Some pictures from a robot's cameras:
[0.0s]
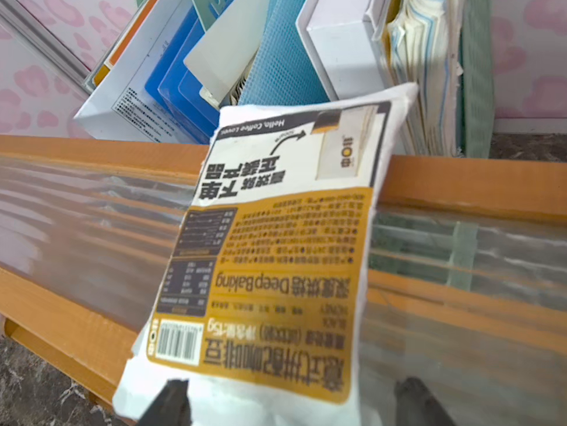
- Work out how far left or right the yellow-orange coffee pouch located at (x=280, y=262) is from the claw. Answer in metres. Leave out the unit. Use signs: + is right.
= -0.004
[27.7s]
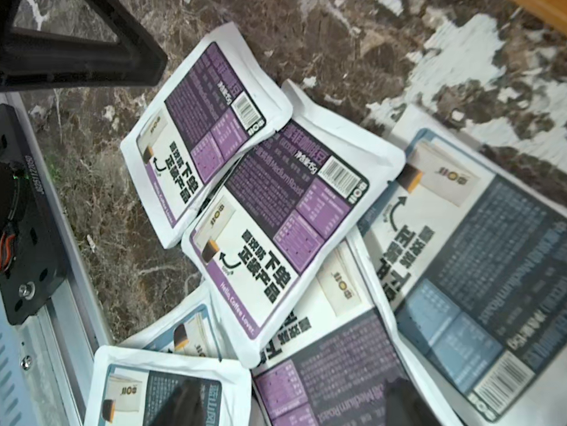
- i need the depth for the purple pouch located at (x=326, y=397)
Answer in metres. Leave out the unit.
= 0.183
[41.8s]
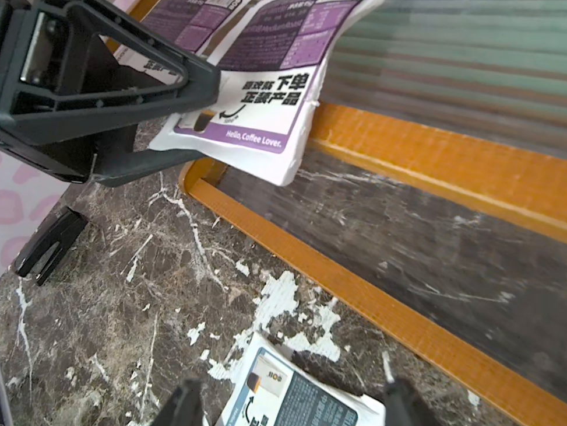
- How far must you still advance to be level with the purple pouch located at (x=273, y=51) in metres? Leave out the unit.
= 0.141
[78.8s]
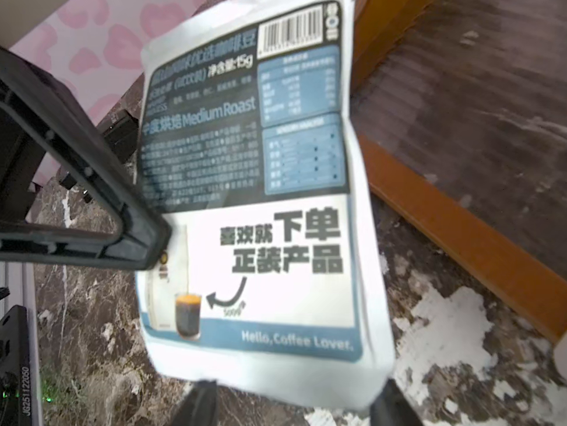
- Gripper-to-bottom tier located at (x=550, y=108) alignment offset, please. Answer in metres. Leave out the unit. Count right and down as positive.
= [+0.137, -0.026]
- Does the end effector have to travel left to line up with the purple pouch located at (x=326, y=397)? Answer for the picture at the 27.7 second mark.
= No.
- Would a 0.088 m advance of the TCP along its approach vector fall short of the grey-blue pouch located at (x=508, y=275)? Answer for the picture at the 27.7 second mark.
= No.
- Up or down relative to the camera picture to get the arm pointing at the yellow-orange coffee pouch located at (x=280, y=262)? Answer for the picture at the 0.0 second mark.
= up
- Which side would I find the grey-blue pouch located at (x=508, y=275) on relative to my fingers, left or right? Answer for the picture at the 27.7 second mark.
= right
